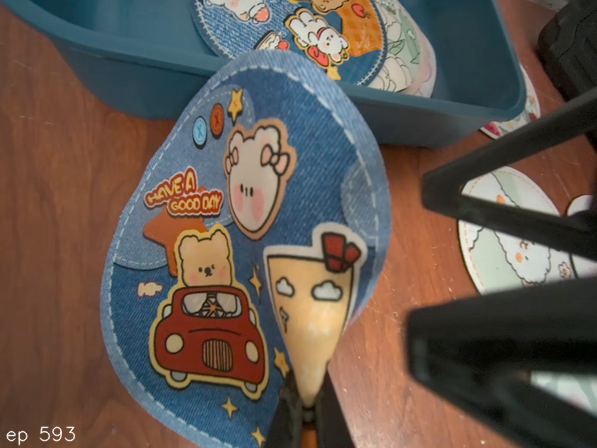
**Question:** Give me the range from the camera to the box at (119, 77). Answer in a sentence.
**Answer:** The camera sees the box at (119, 77) at a depth of 14.2 centimeters.

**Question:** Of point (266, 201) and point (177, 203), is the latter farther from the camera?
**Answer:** yes

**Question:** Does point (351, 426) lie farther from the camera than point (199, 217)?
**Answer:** yes

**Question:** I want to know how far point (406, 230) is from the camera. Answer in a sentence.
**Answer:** The camera is separated from point (406, 230) by 22.0 centimeters.

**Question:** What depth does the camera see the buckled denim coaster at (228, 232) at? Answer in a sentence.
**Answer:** Measured from the camera, the buckled denim coaster at (228, 232) is 11.4 centimeters away.

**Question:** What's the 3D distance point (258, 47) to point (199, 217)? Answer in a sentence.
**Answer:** In the real scene, point (258, 47) and point (199, 217) are separated by 16.0 centimeters, point to point.

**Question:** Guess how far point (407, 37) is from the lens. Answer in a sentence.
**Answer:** The range from the camera to point (407, 37) is 26.6 centimeters.

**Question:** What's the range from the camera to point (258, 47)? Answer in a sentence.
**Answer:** From the viewpoint of this photo, point (258, 47) is 21.3 centimeters away.

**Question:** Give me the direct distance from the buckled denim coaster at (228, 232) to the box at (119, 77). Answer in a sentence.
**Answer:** The segment joining the buckled denim coaster at (228, 232) and the box at (119, 77) has a length of 10.5 centimeters.

